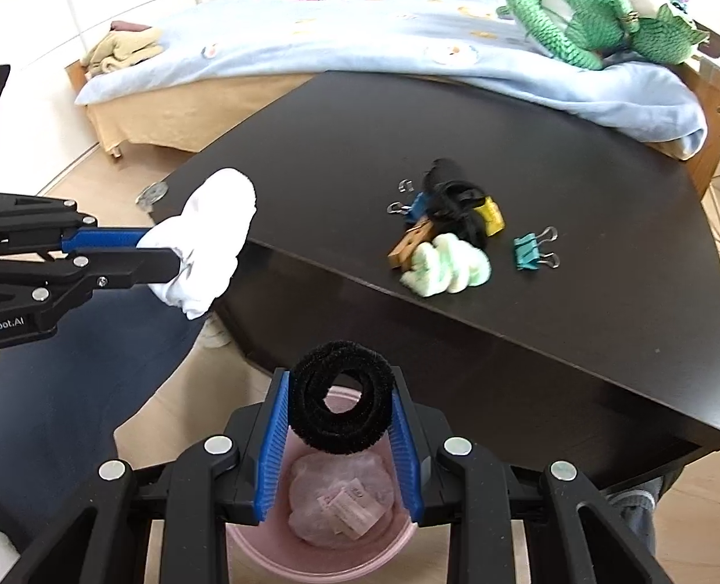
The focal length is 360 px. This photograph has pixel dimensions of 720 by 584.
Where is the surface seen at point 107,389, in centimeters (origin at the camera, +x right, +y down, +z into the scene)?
(-25.7, 10.1, 29.0)

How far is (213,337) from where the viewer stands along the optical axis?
2.117ft

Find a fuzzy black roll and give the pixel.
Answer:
[342,396]

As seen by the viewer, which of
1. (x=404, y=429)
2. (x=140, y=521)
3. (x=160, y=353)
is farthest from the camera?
(x=160, y=353)

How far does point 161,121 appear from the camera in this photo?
0.860 m

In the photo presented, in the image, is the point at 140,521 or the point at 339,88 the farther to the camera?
the point at 339,88

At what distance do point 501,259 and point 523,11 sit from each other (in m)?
0.467

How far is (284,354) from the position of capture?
1.701 ft

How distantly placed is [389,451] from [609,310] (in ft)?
1.050

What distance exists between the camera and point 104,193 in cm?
112.8

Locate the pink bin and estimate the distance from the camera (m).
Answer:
(328,559), 0.367 m

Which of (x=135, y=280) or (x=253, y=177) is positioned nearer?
(x=135, y=280)

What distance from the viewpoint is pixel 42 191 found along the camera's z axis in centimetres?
126.7

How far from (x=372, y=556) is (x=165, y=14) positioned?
2536 mm

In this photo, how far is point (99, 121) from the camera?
1.033m

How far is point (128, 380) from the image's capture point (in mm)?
326

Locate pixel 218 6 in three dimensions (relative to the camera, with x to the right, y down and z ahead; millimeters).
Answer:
(-632, -1353, 1181)

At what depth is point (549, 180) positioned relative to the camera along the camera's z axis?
0.291 meters

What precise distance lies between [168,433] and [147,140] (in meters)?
0.957
